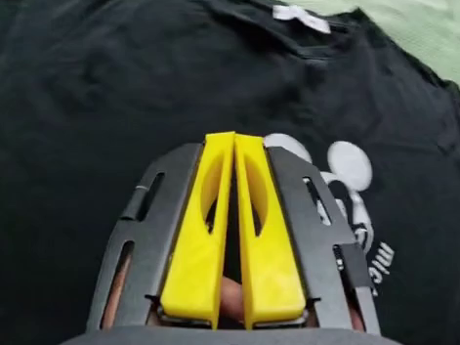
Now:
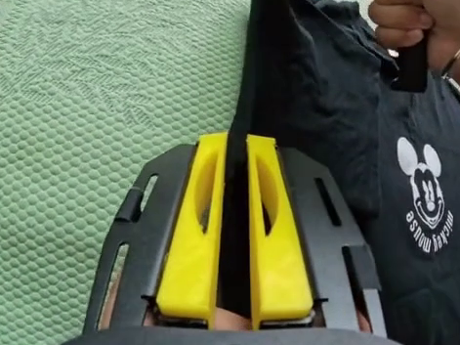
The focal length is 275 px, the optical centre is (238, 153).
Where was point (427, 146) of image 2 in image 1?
[338, 140]
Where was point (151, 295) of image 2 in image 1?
on the gripper
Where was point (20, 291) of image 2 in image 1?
out of view
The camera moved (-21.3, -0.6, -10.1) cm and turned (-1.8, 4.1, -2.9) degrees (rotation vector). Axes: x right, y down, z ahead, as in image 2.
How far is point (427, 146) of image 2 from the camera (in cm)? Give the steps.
Same point in image 1: (338, 140)
Lens distortion: too large to triangulate
Depth by eye: about 37.1 cm
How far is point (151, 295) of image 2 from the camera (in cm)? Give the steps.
Same point in image 1: it moves with the camera, so can't triangulate
Depth by eye: about 6.4 cm
